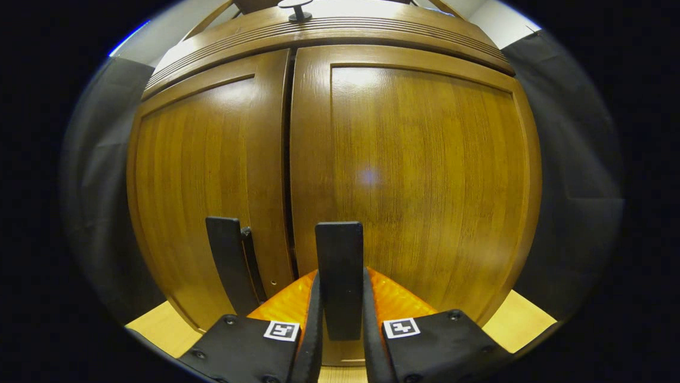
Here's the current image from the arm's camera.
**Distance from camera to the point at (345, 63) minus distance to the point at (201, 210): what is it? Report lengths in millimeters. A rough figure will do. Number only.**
-21

